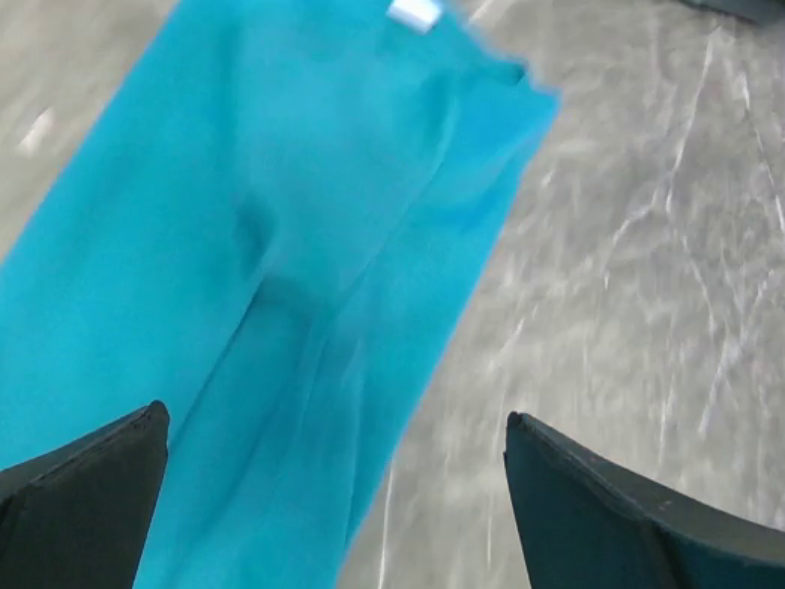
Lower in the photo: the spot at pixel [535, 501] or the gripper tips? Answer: The spot at pixel [535, 501] is lower in the photo.
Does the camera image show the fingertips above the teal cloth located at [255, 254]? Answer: Nope.
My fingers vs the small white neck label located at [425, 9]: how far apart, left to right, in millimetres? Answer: About 43 millimetres to the right.
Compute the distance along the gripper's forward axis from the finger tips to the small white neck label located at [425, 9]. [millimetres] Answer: Something like 304 millimetres.
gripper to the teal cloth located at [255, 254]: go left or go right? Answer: From what I can see, left.
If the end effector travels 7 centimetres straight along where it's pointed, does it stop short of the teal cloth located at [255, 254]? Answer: Yep
